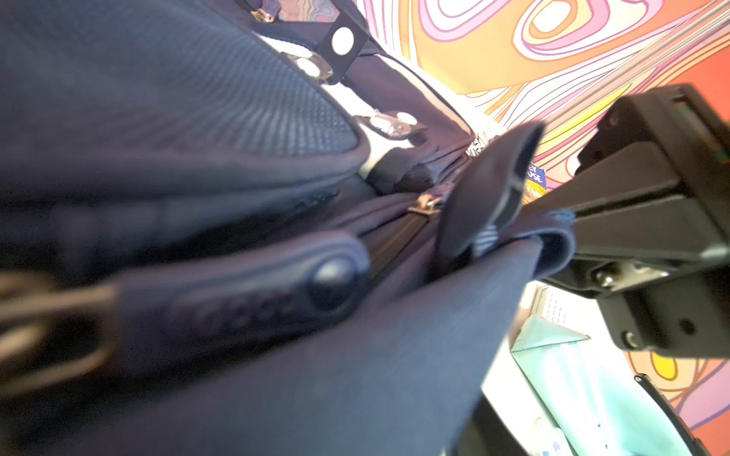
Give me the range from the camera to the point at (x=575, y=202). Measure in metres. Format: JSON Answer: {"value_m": 0.103}
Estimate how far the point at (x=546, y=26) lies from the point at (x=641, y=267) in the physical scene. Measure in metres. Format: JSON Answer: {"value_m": 0.577}
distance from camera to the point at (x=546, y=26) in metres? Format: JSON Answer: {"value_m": 0.481}
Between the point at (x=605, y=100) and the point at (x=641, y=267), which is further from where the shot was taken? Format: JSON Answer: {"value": "point at (x=605, y=100)"}
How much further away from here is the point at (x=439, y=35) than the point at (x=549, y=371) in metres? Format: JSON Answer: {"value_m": 0.206}
